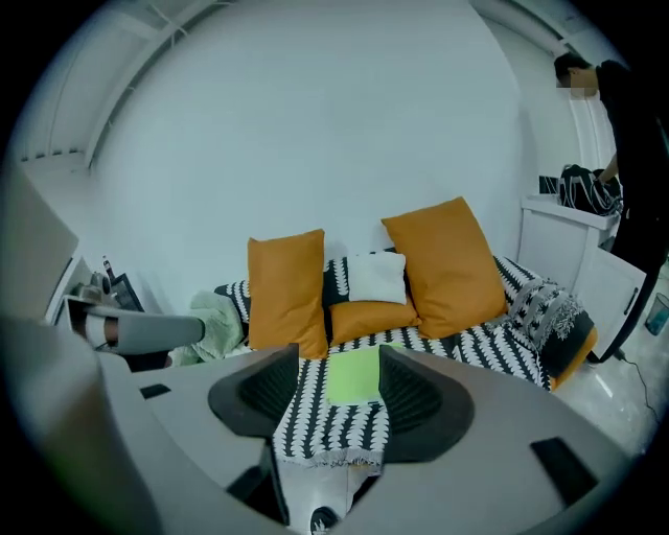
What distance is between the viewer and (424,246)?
54.0 centimetres

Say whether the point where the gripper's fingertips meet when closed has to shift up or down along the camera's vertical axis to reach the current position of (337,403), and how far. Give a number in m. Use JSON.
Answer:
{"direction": "down", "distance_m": 0.347}

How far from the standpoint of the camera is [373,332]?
0.601 metres

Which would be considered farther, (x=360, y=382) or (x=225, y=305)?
(x=225, y=305)

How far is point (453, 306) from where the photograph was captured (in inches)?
18.44

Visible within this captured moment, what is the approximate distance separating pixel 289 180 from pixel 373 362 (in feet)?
2.531

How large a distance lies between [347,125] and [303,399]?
3.426ft

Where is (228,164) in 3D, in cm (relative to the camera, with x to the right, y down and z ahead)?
(-53.6, -51.6, 58.8)

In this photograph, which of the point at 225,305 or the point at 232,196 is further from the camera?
the point at 225,305

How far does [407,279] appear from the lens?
595 mm

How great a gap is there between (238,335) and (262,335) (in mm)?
244

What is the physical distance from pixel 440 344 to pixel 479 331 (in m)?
0.164

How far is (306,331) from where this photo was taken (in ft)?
1.859

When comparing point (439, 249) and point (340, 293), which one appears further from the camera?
point (340, 293)

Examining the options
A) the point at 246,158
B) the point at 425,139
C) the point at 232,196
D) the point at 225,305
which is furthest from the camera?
the point at 225,305

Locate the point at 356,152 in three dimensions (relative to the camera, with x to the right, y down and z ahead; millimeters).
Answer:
(77, -492, 561)

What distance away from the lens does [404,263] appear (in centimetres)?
55.6

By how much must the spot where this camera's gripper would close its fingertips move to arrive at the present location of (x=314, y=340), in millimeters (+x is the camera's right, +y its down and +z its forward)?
(-86, 216, 464)

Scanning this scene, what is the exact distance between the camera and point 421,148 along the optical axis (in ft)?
1.736

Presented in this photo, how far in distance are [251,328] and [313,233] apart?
0.496 meters

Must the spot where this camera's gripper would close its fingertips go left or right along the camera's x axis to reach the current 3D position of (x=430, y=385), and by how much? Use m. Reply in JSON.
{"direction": "right", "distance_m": 0.043}

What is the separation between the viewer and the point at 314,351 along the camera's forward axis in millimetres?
568

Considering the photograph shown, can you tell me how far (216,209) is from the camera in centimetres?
68.0

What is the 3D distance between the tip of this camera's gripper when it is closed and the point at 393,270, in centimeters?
50.4

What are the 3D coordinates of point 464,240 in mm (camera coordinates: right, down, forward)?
(475, -111, 494)

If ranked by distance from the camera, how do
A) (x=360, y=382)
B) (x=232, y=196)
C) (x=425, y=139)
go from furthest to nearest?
(x=232, y=196)
(x=425, y=139)
(x=360, y=382)

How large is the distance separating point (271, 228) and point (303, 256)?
0.891ft
